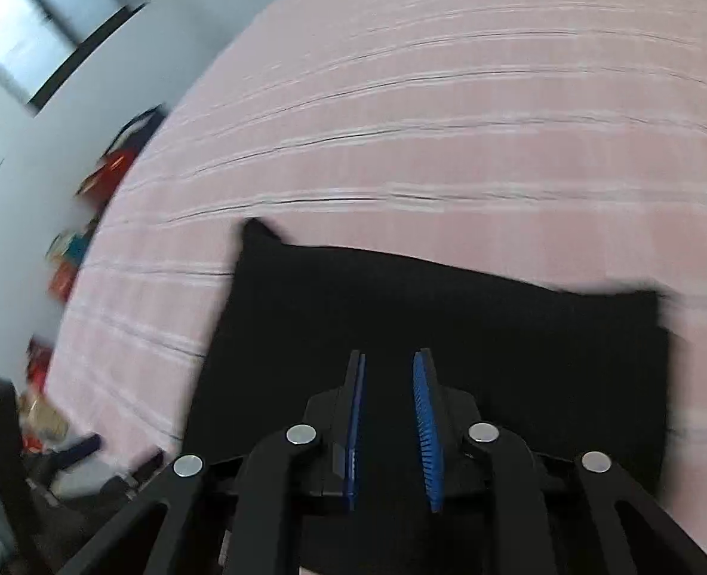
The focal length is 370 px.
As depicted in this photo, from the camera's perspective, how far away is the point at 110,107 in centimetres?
172.5

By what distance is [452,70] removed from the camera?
1.191ft

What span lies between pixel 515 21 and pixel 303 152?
336mm

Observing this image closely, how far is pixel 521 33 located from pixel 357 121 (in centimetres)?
24.3

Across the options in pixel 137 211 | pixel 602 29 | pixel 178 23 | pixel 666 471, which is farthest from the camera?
pixel 178 23

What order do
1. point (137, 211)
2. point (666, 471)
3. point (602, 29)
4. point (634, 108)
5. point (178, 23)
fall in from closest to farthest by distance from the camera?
1. point (666, 471)
2. point (634, 108)
3. point (602, 29)
4. point (137, 211)
5. point (178, 23)

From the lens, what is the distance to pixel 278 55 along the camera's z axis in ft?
2.065

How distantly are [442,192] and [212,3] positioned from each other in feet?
8.801

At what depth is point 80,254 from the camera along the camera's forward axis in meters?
1.318

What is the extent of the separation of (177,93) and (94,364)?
2.381 meters

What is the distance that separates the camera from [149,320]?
0.412 m

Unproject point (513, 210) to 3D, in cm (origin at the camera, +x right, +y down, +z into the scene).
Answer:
(11.9, -5.7, 25.6)

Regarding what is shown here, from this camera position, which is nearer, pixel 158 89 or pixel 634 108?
pixel 634 108

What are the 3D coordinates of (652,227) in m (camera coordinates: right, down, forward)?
(0.210, -0.041, 0.196)

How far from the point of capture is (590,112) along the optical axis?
258mm

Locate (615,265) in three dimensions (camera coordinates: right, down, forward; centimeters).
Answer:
(17.4, -1.3, 20.1)

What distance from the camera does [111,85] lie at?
1677mm

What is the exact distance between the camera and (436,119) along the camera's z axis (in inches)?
13.28

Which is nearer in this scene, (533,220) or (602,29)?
(533,220)

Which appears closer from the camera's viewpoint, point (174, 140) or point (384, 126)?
point (384, 126)

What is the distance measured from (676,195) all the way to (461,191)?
0.592ft

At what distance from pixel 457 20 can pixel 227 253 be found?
0.445 meters

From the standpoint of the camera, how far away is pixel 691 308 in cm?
16.3
